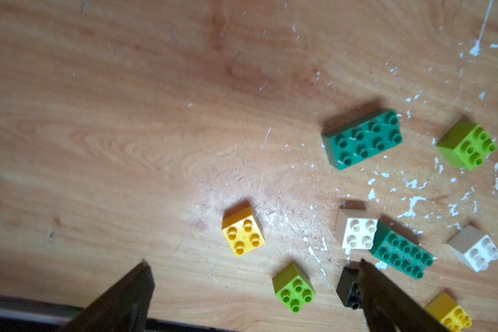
<question>With respect to the gripper's fingertips, which is closer: the yellow brick located at column 241, row 229 or the lime brick located at column 466, row 144?</question>
<answer>yellow brick</answer>
<question>Which object is more distant from the gripper's fingertips, the dark green brick located at column 393, row 248 or the white brick located at column 355, row 231?</question>
<answer>dark green brick</answer>
